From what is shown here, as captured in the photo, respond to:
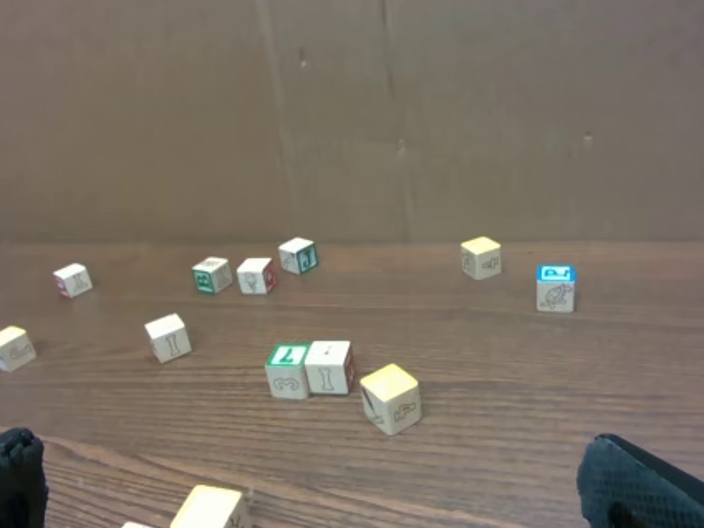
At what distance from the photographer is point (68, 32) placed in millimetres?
700

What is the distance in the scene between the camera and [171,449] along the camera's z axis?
0.375 m

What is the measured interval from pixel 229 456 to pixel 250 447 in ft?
0.050

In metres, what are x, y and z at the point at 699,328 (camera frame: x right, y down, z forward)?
(0.265, 0.049, 0.421)

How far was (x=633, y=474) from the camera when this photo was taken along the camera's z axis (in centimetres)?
8.4

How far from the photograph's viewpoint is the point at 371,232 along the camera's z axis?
2.197 feet

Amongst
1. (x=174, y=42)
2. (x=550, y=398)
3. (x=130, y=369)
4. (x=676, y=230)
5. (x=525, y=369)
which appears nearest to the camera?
(x=550, y=398)

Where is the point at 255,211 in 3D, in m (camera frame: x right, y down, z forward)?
(-0.129, -0.071, 0.715)

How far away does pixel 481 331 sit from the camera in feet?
1.495

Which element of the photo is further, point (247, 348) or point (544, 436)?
point (247, 348)

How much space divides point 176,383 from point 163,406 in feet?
0.097

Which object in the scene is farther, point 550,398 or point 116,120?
point 116,120

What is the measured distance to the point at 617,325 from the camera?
440 mm

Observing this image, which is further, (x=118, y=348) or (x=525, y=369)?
(x=118, y=348)

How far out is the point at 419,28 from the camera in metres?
0.545

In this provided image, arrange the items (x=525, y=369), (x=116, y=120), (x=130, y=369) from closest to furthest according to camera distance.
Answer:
(x=525, y=369), (x=130, y=369), (x=116, y=120)

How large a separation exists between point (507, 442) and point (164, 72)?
58.9cm

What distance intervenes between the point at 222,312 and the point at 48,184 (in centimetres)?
50.3

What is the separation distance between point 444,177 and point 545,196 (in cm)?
10.8

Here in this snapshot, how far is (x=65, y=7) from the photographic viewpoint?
0.683 meters

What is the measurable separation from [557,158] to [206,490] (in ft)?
1.502

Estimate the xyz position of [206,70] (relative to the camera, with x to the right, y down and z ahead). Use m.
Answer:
(-0.178, -0.237, 0.646)

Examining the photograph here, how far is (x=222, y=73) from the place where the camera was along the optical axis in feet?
2.102
